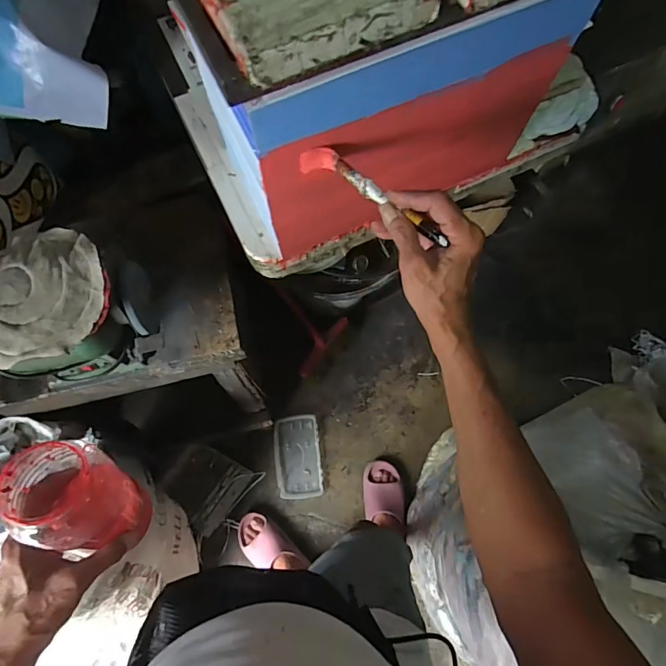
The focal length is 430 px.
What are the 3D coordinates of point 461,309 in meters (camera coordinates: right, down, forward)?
(0.114, -0.021, 0.382)

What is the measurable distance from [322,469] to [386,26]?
124.2 cm

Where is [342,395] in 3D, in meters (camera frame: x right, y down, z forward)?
(0.032, 0.207, 1.426)

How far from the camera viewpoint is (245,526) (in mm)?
1304

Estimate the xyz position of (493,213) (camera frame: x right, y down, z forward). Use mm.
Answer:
(463, -346, 1249)

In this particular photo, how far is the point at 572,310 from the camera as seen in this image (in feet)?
4.856

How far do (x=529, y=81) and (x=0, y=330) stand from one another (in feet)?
2.242

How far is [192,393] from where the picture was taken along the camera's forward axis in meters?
1.343

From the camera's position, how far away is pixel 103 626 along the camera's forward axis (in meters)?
0.880

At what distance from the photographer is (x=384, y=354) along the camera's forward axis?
1.470 meters

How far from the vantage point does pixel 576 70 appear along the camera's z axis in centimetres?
65.5

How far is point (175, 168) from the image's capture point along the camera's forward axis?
3.253 feet

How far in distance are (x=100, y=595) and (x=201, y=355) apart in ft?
1.543

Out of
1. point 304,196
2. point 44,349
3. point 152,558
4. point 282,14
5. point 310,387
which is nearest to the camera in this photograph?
point 282,14

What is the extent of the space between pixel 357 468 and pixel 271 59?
1248mm

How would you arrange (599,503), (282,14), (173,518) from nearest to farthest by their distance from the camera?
(282,14) < (599,503) < (173,518)

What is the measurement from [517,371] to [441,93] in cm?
117.7

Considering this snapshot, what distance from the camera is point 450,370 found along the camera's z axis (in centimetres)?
39.8

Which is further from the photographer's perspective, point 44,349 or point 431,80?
point 44,349

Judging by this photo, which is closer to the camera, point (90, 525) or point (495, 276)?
point (90, 525)

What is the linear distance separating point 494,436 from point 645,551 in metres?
0.477

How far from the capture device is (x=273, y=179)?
1.370ft

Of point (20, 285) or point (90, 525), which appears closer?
point (90, 525)
